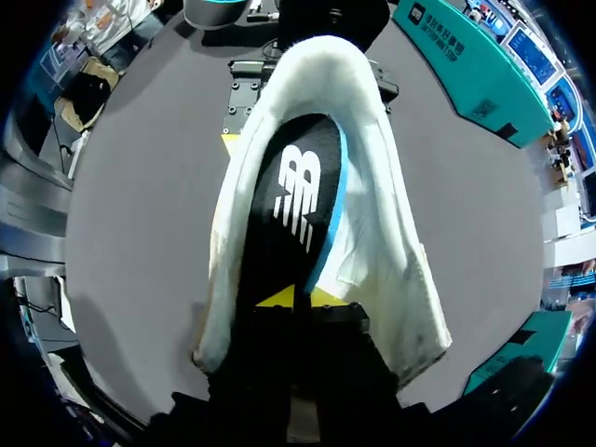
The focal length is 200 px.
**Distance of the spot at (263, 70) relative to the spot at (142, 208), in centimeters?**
about 16.9 centimeters

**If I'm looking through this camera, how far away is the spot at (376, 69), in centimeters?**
about 11.5 centimeters

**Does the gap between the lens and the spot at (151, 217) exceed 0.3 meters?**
no

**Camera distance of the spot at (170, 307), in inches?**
about 5.3 inches

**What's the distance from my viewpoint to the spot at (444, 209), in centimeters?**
about 17.4 centimeters

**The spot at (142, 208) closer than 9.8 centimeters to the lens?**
no

